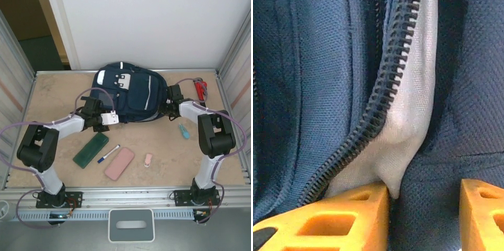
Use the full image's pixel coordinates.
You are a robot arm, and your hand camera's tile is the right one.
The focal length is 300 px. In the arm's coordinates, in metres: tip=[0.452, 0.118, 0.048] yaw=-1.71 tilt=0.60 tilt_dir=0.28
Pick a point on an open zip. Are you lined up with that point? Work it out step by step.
Open zip: pixel (398, 50)
Where the gripper would land if it went straight down: (425, 194)
Gap right in the image ≈ 0.001 m
Gap up in the image ≈ 0.041 m
Image right, in the arm's axes = (cos(yaw), sin(yaw)) = (cos(-1.71), sin(-1.71)) = (-0.139, -0.990)
Image up, in the arm's axes = (-sin(yaw), cos(yaw)) = (0.990, -0.139)
Move = gap right * image right + gap up * image up = 0.001 * (-0.139, -0.990) + 0.041 * (0.990, -0.139) = (0.040, -0.007) m
Target = tip + move = (0.452, 0.118) + (0.040, -0.007) = (0.492, 0.111) m
Length of the move = sqrt(0.040^2 + (-0.007)^2) = 0.041 m
Lined up (within 0.02 m)? 0.041 >= 0.02, so no
